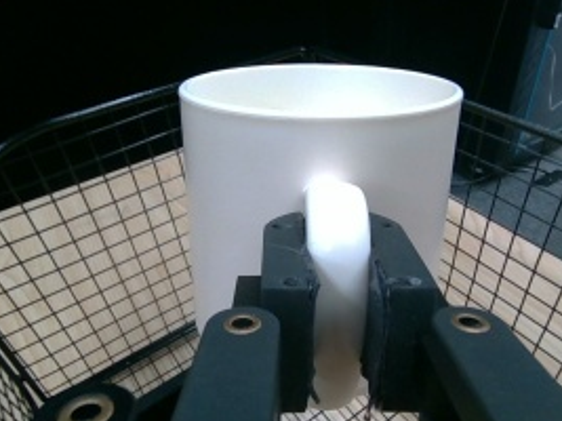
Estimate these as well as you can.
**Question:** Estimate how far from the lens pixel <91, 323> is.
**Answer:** About 31.8cm.

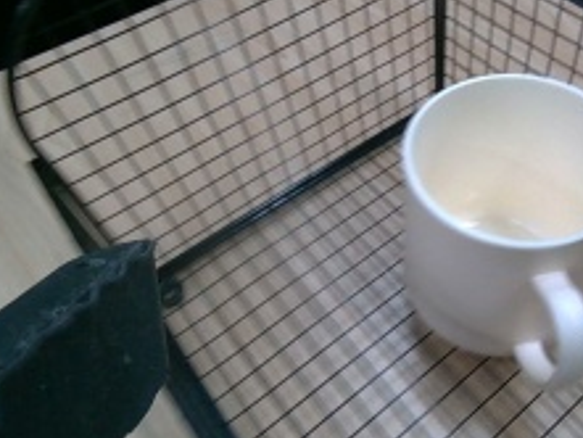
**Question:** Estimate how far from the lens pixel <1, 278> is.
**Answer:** About 33.5cm.

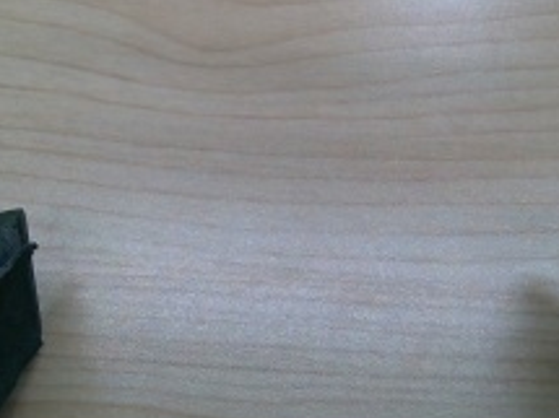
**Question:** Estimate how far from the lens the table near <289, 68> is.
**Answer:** About 12.0cm.

